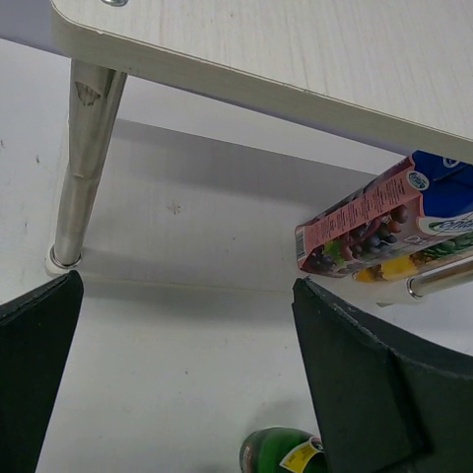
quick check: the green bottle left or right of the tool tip It's right for the green bottle.
